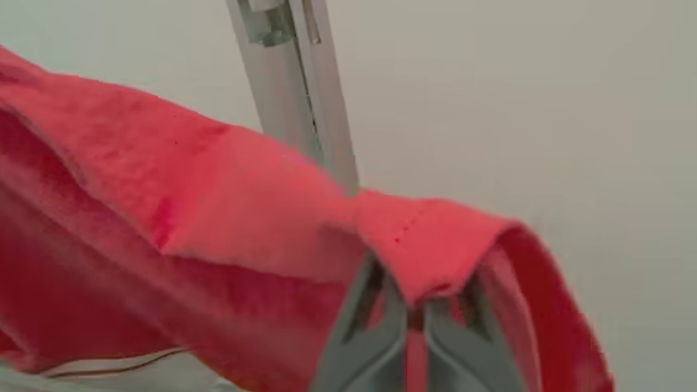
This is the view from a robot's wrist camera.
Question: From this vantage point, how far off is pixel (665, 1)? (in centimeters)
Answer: About 33.9 centimeters.

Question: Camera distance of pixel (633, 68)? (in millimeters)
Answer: About 363 millimeters.

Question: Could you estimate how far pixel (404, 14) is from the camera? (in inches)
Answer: About 16.0 inches.

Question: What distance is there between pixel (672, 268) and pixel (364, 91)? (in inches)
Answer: About 10.0 inches.

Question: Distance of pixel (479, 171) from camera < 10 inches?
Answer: No.

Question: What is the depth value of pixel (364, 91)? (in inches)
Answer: About 17.6 inches.

